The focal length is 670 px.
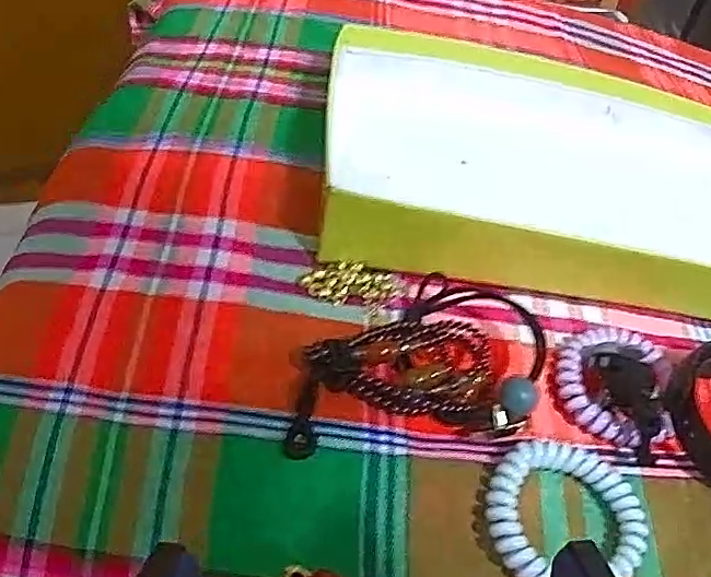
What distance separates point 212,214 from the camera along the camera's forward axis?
26.1 cm

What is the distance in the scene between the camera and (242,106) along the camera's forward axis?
1.048 ft

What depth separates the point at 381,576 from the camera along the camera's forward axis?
0.173m

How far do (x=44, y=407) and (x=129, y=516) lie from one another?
0.154 ft

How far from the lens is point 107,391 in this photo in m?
0.199

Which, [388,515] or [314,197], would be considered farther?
[314,197]

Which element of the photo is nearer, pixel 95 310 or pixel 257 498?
pixel 257 498

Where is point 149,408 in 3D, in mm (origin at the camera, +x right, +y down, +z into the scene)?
(-64, 36, 197)

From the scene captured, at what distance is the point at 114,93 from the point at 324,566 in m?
0.251

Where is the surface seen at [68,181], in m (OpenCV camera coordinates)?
(-0.120, -0.047, 0.264)

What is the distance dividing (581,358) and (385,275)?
0.078 meters

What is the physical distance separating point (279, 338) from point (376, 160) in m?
0.110

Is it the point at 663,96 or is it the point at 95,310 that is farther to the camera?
the point at 663,96

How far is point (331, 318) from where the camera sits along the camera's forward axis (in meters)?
0.235

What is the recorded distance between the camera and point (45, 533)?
164mm

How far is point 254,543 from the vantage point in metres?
0.174

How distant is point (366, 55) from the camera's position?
1.118ft

